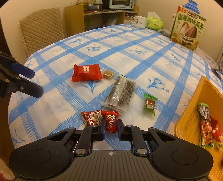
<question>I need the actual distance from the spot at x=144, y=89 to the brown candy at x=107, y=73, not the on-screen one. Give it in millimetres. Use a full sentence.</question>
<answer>The segment joining the spot at x=144, y=89 and the brown candy at x=107, y=73 has a length of 94mm.</answer>
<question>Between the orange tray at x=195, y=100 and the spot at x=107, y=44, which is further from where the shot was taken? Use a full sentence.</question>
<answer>In this photo, of the spot at x=107, y=44 and the orange tray at x=195, y=100, the more distant one is the spot at x=107, y=44.</answer>
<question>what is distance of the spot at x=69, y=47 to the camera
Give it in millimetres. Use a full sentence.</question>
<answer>The spot at x=69, y=47 sits 346mm from the camera.</answer>
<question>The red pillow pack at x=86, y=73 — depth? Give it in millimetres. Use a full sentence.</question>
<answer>The photo places the red pillow pack at x=86, y=73 at a depth of 219mm.</answer>
